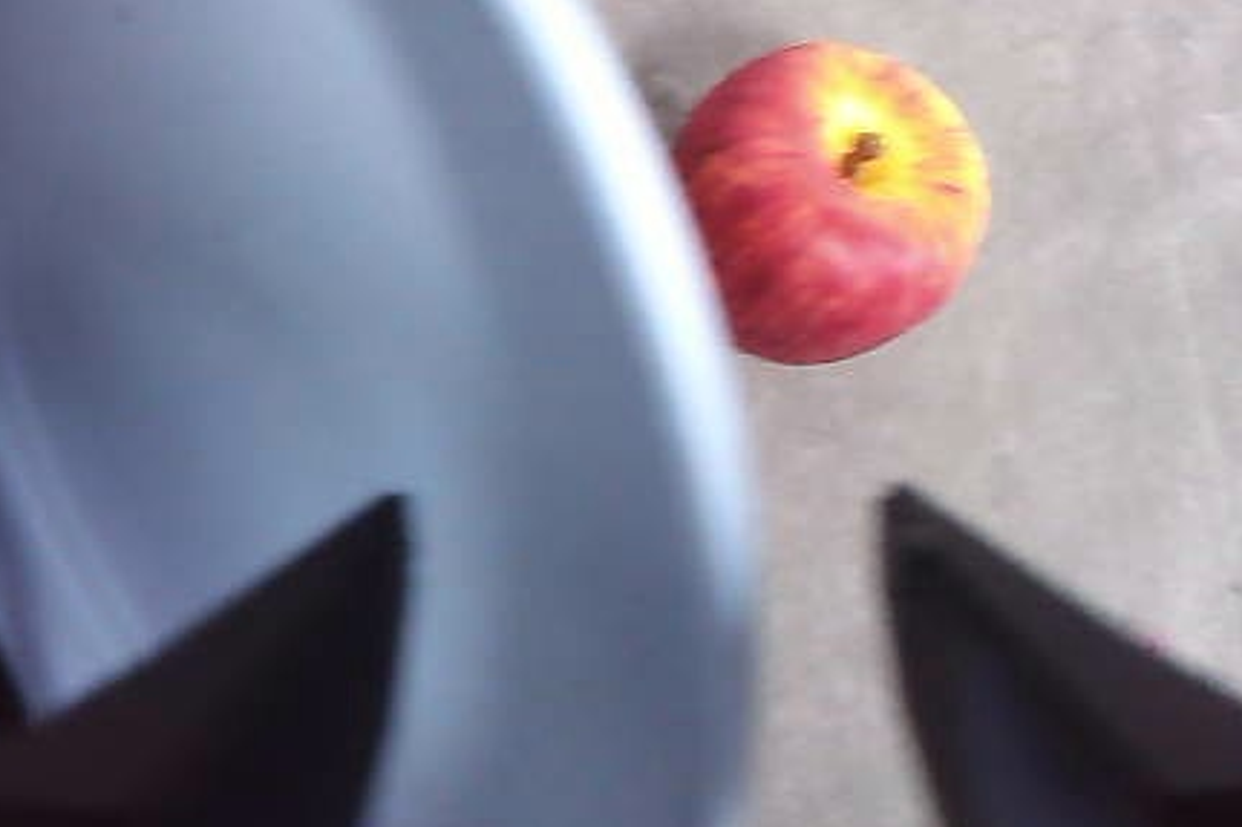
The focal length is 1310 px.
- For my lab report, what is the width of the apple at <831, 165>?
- ~6.8 cm
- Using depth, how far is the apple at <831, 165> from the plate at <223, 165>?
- ~14.4 cm
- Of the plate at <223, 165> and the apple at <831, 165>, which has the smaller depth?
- the plate
